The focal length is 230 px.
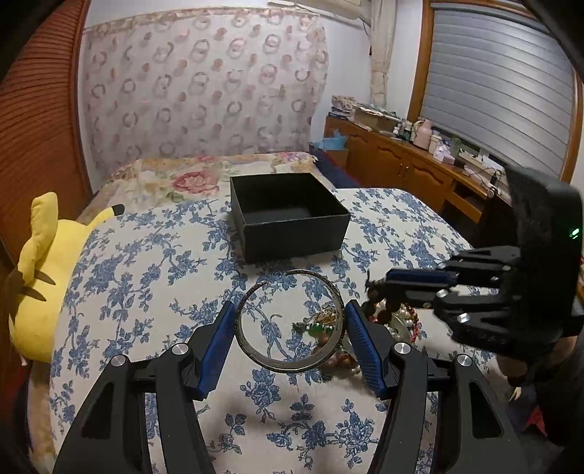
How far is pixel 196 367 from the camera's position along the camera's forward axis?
68mm

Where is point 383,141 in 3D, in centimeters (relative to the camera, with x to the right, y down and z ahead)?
(72.0, -83.8, 151.3)

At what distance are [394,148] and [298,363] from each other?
1.730 m

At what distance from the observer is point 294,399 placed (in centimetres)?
15.1

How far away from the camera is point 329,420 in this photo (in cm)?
13.9

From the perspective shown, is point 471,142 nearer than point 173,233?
No

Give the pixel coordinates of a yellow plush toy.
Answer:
(40, 263)

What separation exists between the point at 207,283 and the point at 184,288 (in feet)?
0.088

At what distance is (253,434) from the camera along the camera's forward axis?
0.124 meters

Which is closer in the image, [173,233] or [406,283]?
[406,283]

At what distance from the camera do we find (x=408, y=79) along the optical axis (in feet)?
4.676

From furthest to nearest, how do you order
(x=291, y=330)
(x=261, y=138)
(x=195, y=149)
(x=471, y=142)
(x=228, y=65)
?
(x=261, y=138) > (x=195, y=149) > (x=228, y=65) > (x=471, y=142) > (x=291, y=330)

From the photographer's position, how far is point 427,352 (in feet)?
0.617

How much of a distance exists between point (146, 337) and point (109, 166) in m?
2.220

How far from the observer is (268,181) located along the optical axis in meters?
0.331

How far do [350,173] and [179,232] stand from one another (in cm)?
191.8

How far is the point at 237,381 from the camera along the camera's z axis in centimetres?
15.8

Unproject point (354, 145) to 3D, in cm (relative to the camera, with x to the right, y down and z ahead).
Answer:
(56.5, -92.8, 182.1)

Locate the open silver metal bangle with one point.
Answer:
(290,325)
